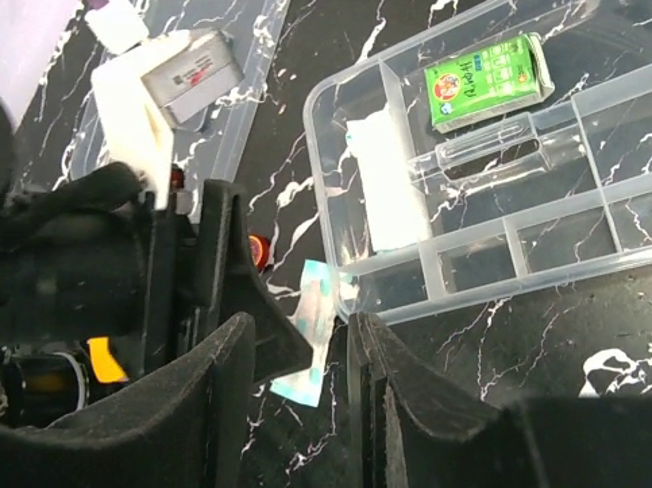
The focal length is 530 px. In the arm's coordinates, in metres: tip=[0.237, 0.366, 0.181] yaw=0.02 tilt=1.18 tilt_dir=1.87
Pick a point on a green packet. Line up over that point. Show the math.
Green packet: pixel (494, 81)
Going straight down, the gripper lands at: (470, 347)
Error right in the image ≈ 0.029 m
Error up in the image ≈ 0.135 m
Image right, in the arm's axes = (cos(yaw), sin(yaw)) = (cos(0.02), sin(0.02)) = (1.000, 0.020)
Image up, in the arm's axes = (-sin(yaw), cos(yaw)) = (-0.020, 1.000)
Move = error right · image right + error up · image up = 0.029 · (1.000, 0.020) + 0.135 · (-0.020, 1.000) = (0.026, 0.136) m
Target = tip + move = (0.237, 0.366) + (0.026, 0.136) = (0.263, 0.502) m
Distance to move = √(0.026² + 0.136²) = 0.138 m
Already lined up (within 0.02 m)? 0.138 ≥ 0.02, so no
